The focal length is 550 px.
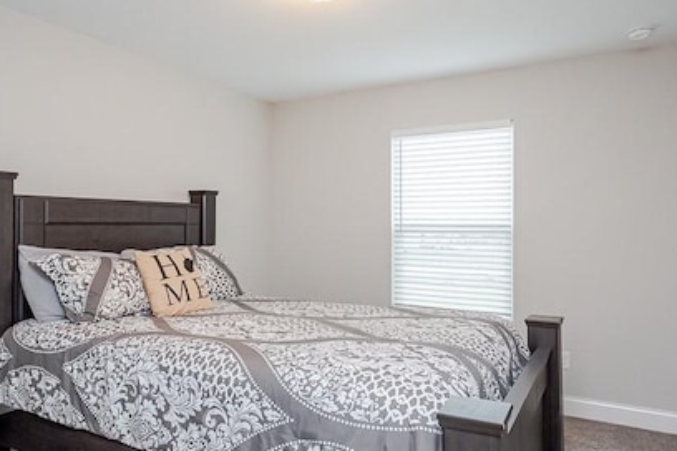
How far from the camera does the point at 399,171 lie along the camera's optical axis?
430 cm

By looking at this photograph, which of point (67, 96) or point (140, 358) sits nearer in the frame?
point (140, 358)

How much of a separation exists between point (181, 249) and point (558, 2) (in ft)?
7.79

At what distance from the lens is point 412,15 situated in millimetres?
2941

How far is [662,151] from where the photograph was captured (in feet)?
11.5

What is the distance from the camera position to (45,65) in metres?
2.86

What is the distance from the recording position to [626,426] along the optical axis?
11.6 feet

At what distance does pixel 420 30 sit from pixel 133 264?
205 cm

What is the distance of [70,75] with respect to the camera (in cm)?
300

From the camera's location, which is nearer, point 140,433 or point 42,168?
point 140,433

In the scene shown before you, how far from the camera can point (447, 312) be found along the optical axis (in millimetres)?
2949

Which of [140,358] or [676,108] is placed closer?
[140,358]

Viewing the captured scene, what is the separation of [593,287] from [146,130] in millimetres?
3083

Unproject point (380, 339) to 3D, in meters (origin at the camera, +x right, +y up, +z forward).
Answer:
(0.16, -0.45, 2.19)

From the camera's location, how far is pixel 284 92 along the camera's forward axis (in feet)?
14.7

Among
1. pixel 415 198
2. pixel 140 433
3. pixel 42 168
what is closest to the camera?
pixel 140 433

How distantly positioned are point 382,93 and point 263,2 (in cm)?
179

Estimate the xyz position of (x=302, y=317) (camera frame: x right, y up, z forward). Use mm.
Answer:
(-180, -452, 2661)

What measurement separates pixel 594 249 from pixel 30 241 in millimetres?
3359

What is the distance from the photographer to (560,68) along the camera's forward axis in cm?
376

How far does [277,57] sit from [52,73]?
4.53ft

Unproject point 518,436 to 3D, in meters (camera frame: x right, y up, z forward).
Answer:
(0.58, -0.69, 1.83)

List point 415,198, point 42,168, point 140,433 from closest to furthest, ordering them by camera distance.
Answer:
1. point 140,433
2. point 42,168
3. point 415,198
